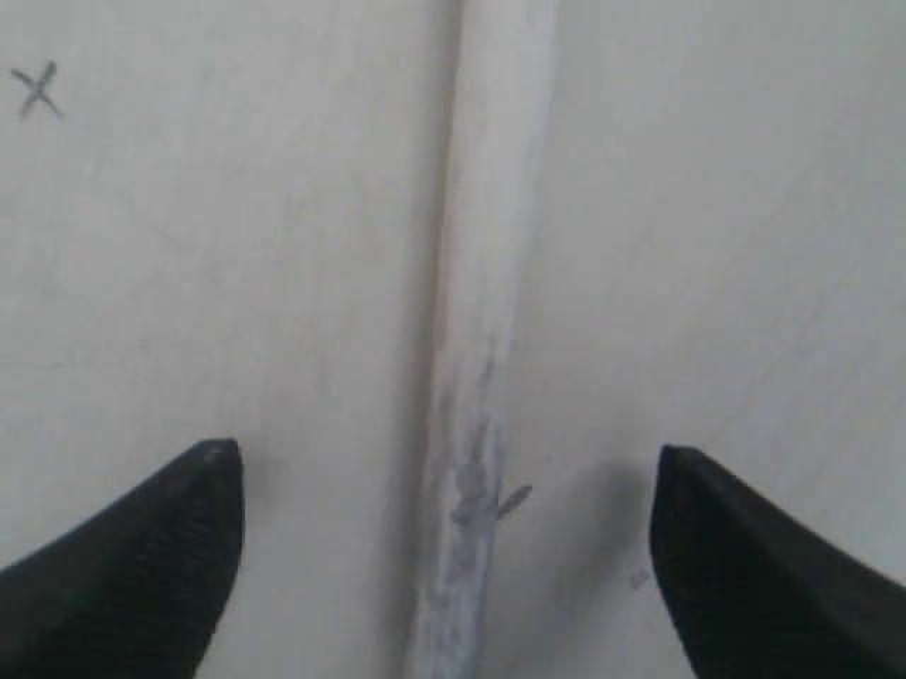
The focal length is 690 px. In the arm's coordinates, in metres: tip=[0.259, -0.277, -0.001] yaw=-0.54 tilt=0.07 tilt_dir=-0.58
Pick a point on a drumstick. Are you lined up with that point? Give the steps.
Drumstick: at (482, 355)
Going straight down, the gripper lands at: (460, 494)
Offset right in the picture ≈ 0.003 m
Offset up in the picture ≈ 0.025 m
Picture right, in the arm's axes = (cos(yaw), sin(yaw)) = (cos(-0.54), sin(-0.54)) = (0.858, -0.514)
Picture up, in the arm's axes = (-sin(yaw), cos(yaw)) = (0.514, 0.858)
Move = offset right * picture right + offset up * picture up = 0.003 * (0.858, -0.514) + 0.025 * (0.514, 0.858) = (0.015, 0.020) m
New position = tip + move = (0.259, -0.277) + (0.015, 0.020) = (0.274, -0.257) m
Distance to move = sqrt(0.015^2 + 0.020^2) = 0.025 m
Lined up (within 0.02 m)? 0.025 >= 0.02, so no
